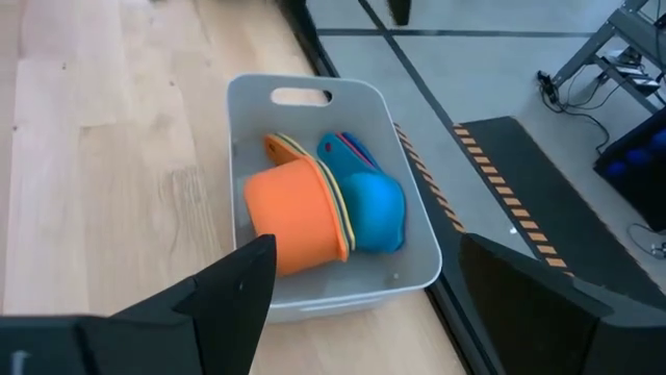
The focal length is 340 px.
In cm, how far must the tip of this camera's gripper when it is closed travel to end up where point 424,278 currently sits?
14.8

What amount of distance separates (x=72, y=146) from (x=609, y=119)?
266.7 centimetres

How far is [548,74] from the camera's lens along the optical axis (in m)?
2.215

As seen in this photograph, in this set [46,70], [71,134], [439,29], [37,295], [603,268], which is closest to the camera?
[37,295]

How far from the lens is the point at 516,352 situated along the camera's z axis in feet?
0.258

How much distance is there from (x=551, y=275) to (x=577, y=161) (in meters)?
2.178

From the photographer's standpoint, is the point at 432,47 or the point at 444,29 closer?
the point at 432,47

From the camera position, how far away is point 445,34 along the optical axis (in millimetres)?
2261

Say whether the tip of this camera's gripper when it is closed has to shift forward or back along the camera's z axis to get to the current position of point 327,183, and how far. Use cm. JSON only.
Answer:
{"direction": "forward", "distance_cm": 12.9}

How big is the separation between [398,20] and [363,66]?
1.776 m

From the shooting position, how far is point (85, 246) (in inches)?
9.96

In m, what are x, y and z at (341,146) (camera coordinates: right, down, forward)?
(0.008, -0.044, 0.339)

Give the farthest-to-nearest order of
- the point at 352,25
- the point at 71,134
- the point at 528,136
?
the point at 352,25, the point at 528,136, the point at 71,134

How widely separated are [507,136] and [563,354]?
77.95 inches

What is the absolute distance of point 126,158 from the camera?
30.1 cm

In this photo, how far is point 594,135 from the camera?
6.598ft

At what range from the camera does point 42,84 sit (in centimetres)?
32.0

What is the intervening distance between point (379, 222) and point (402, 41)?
209.3 cm

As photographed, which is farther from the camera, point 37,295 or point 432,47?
point 432,47

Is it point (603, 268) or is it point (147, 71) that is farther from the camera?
point (603, 268)

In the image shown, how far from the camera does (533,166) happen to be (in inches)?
67.63

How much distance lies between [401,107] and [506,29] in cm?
145.3

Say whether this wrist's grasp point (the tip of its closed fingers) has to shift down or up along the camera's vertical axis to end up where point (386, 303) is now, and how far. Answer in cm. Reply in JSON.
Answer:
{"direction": "down", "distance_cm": 7.8}

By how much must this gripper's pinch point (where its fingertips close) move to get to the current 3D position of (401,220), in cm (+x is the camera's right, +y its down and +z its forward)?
(4.3, 0.6, 15.9)

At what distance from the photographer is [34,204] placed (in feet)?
0.853

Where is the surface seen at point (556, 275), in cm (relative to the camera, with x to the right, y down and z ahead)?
(5.0, 1.9, 7.5)

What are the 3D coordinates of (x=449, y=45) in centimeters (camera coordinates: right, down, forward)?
(75.3, -94.2, 219.0)
